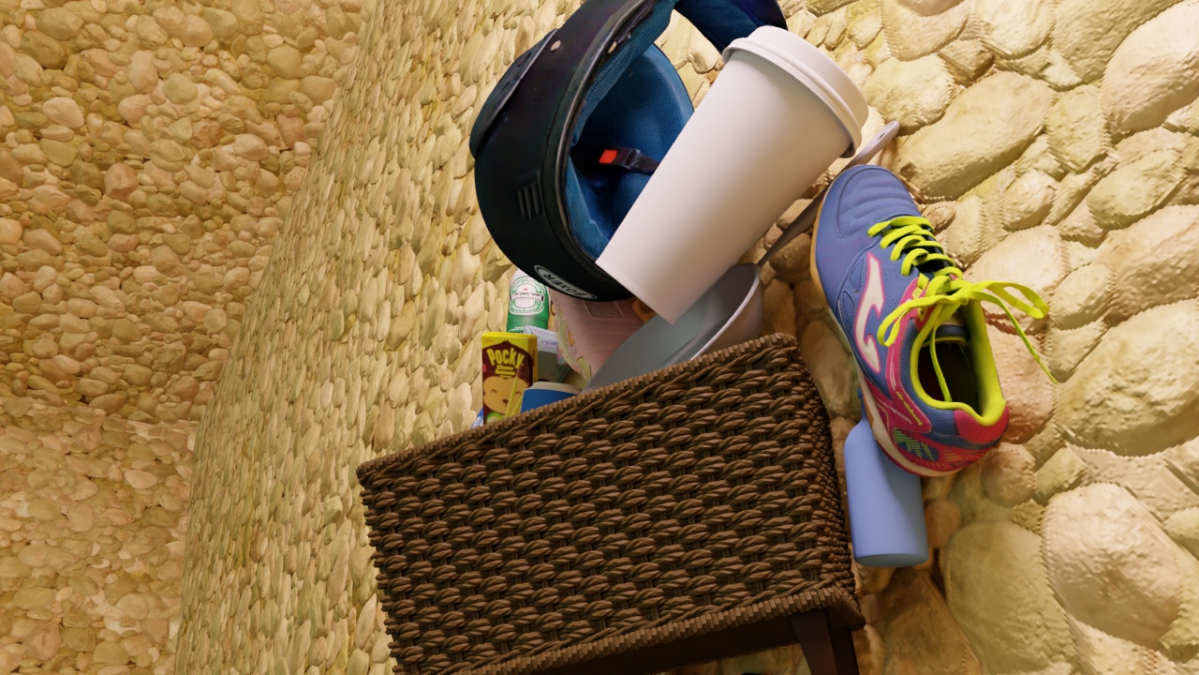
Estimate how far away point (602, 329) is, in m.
0.837
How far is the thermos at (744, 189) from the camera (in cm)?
68.4
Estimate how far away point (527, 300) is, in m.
1.065
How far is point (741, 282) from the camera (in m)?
0.678
